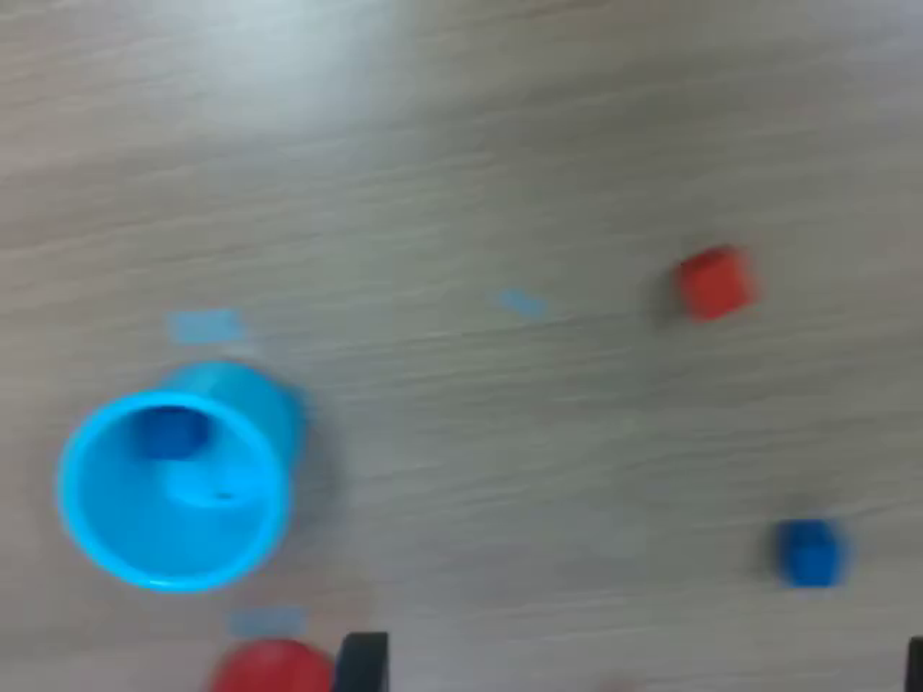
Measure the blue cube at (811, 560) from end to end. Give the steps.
Actual span ≈ 3.7 cm
Endpoints: (811, 519), (811, 587)
Span in the image = 587 − 519 = 68 px
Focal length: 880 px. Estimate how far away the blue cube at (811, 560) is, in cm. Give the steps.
Depth = focal length × actual span / span in the image = 880 × 3.7 / 68 = 47.9 cm
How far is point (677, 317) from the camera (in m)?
0.443
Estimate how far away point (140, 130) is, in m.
0.417
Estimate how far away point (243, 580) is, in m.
0.495
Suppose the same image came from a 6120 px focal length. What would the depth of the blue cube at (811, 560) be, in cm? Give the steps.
Depth = focal length × actual span / span in the image = 6120 × 3.7 / 68 = 333.0 cm
